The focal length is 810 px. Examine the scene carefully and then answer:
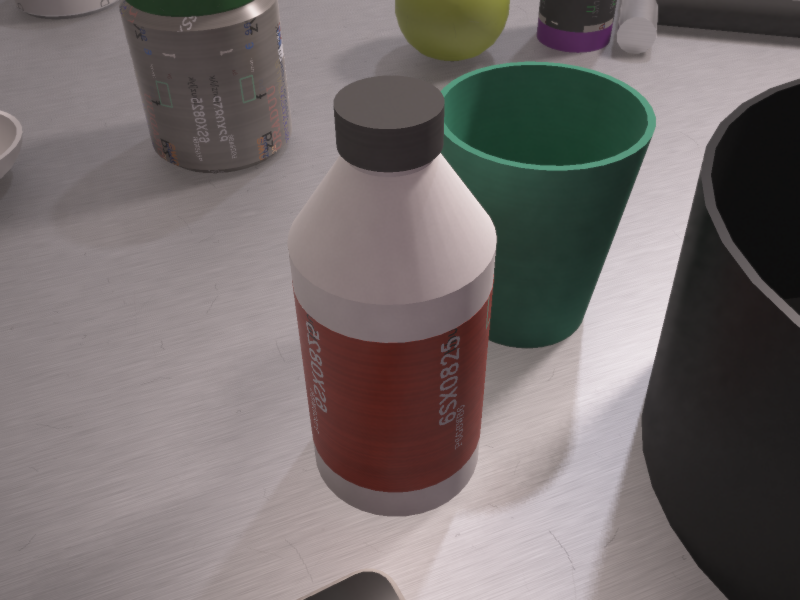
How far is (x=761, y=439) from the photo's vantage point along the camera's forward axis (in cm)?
22.6

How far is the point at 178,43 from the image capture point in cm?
40.7

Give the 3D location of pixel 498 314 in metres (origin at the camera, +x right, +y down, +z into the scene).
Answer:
(0.042, 0.006, 0.344)

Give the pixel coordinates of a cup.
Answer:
(540, 202)

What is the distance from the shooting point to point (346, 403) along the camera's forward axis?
0.258 metres

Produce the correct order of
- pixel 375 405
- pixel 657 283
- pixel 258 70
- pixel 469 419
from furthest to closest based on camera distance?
1. pixel 258 70
2. pixel 657 283
3. pixel 469 419
4. pixel 375 405

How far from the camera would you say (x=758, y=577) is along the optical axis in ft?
0.821

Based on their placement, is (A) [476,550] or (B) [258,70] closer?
(A) [476,550]

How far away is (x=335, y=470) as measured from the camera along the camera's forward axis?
289 millimetres

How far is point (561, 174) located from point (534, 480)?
0.114 meters

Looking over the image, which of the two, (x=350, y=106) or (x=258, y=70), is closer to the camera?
(x=350, y=106)

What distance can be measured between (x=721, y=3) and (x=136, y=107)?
1.362 ft

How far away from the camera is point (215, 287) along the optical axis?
15.35 inches

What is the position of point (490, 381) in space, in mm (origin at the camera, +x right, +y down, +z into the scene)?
(38, 34, 342)

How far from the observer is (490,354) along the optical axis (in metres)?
0.354

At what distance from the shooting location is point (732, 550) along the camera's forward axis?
0.257 metres

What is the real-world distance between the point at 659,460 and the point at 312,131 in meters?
0.301
